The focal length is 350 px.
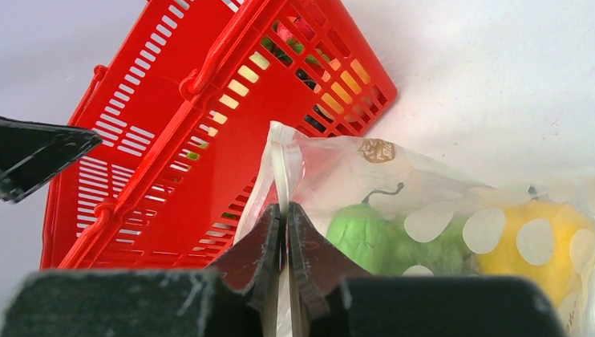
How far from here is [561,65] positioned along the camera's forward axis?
333 mm

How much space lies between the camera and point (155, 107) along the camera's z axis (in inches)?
22.59

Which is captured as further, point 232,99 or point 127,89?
point 127,89

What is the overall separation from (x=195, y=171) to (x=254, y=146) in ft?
0.215

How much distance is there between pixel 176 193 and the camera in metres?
0.345

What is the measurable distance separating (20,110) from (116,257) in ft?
2.167

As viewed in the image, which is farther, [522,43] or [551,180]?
[522,43]

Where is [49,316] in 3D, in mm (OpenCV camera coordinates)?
(-23, 13, 30)

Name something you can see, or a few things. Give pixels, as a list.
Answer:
- bag (347,162)
- whitish zipper strip (277,166)

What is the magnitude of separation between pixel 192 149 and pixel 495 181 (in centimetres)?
28.7

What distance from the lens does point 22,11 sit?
0.755m

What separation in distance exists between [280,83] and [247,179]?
0.384ft

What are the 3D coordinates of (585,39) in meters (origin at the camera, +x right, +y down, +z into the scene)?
(0.265, -0.119, 0.328)

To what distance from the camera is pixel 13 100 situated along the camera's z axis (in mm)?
768

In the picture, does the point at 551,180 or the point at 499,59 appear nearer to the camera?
the point at 551,180

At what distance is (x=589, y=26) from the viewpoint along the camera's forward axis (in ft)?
1.077

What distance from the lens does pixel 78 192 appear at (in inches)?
18.93

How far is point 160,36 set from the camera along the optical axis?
1.670 feet
